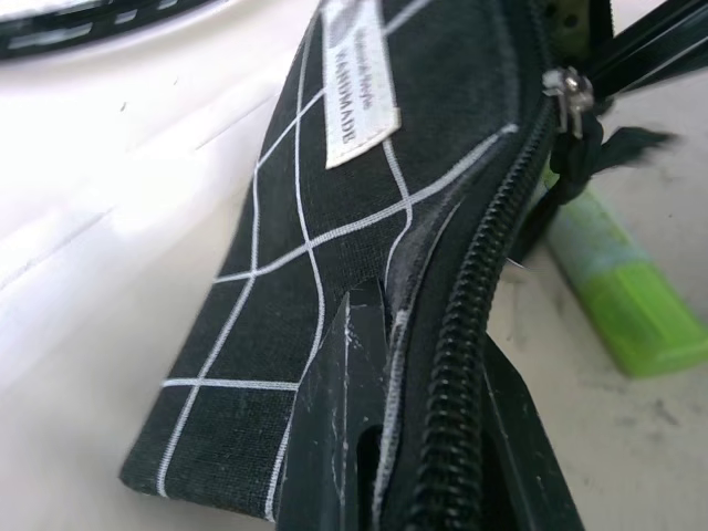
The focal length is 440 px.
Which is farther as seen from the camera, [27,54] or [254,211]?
[27,54]

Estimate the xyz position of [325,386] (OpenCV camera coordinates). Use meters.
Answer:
(-0.004, 0.018, 0.066)

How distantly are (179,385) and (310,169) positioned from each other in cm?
7.5

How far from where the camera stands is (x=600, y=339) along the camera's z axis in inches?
5.79

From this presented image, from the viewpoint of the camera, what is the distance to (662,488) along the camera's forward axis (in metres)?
0.119

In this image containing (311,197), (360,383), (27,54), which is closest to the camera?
(360,383)

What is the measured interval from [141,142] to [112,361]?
10.1 centimetres

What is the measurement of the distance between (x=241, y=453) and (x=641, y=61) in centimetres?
13.7

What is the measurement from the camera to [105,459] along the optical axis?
12.3 centimetres

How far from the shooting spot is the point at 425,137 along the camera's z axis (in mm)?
100

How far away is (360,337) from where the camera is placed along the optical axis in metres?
0.069

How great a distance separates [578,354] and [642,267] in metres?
0.037

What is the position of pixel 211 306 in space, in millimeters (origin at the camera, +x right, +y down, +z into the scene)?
(-48, 13, 146)

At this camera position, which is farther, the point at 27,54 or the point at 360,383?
the point at 27,54

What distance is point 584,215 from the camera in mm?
159

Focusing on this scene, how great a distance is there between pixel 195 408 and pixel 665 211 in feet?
0.602

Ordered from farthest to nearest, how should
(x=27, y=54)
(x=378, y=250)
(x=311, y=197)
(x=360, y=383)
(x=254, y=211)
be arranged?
(x=27, y=54) > (x=254, y=211) > (x=311, y=197) > (x=378, y=250) > (x=360, y=383)

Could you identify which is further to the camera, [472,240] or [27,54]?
[27,54]

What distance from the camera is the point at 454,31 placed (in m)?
0.100

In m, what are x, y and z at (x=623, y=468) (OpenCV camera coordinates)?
(0.076, 0.057, 0.122)

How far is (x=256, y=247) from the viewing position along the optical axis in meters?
0.151

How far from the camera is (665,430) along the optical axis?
127mm
